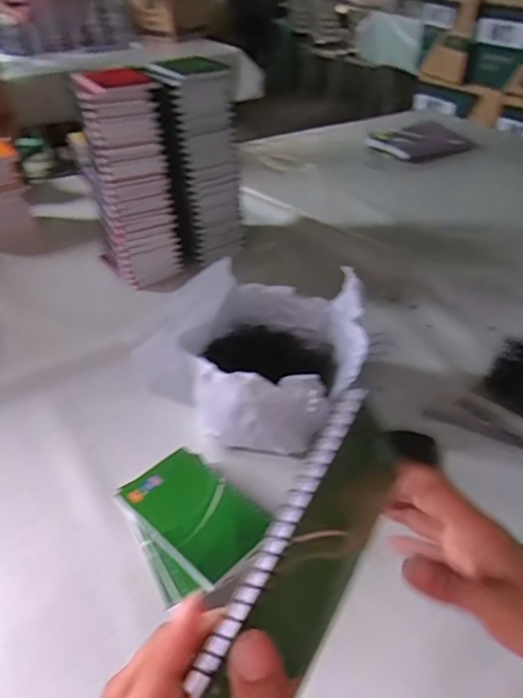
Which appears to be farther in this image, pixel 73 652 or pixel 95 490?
pixel 95 490

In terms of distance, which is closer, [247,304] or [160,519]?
[160,519]

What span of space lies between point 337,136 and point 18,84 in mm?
1476

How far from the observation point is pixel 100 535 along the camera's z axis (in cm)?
49.3

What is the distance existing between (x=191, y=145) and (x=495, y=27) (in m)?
1.489

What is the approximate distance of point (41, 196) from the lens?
3.949 feet

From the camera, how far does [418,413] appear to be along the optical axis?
608 mm

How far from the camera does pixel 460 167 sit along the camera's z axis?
1.238 m

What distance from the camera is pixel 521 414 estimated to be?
590mm

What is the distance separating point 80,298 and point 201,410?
0.348 metres

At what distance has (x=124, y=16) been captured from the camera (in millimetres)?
2467

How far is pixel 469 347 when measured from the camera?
69.5cm

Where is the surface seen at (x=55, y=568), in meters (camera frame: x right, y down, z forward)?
(-0.179, 0.191, 0.472)

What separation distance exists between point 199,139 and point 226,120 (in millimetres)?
48

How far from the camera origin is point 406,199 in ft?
4.226

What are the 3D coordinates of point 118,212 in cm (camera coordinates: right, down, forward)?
(-20.6, -19.6, 77.8)

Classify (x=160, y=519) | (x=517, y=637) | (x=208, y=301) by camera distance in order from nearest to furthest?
(x=517, y=637)
(x=160, y=519)
(x=208, y=301)

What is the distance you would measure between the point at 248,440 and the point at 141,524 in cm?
13.5

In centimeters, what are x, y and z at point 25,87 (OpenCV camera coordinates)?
(-91.5, -101.3, 210.4)

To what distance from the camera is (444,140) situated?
127.1 cm

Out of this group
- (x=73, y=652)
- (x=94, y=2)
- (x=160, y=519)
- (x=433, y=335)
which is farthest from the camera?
(x=94, y=2)

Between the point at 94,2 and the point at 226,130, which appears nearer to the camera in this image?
the point at 226,130

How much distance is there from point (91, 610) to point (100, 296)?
478mm
